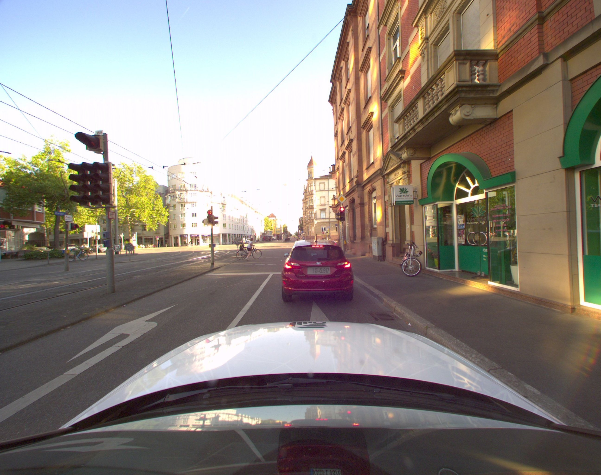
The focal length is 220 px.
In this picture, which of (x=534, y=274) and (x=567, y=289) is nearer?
(x=567, y=289)

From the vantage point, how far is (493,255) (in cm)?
542

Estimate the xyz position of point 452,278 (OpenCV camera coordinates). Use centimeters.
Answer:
(433, 123, 660)

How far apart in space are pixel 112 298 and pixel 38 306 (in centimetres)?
137

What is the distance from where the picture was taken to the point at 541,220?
13.6 ft

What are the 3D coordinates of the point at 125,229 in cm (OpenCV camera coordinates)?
(-5592, -203, 7009)

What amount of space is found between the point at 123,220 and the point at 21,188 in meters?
49.9

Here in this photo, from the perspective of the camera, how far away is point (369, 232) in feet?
47.3

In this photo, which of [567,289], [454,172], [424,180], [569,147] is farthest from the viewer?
[424,180]

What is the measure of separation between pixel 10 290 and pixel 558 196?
14.2 m

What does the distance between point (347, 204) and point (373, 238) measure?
6924mm

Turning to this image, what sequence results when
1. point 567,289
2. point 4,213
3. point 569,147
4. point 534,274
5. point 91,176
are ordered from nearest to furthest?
point 569,147, point 567,289, point 534,274, point 91,176, point 4,213

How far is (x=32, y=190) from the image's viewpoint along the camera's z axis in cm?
2110

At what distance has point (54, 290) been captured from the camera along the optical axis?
6.98 meters

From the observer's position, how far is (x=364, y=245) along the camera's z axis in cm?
1511

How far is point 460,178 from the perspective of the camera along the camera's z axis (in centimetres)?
703

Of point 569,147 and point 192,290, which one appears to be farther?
point 192,290

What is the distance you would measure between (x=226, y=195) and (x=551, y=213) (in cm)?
7263

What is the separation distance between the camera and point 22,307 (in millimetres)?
5095

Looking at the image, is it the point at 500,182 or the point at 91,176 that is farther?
the point at 91,176

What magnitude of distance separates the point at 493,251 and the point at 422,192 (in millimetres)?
3293

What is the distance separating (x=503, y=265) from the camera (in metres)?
5.55

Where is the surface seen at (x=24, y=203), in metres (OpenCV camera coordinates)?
(-26.18, -3.00, 21.00)
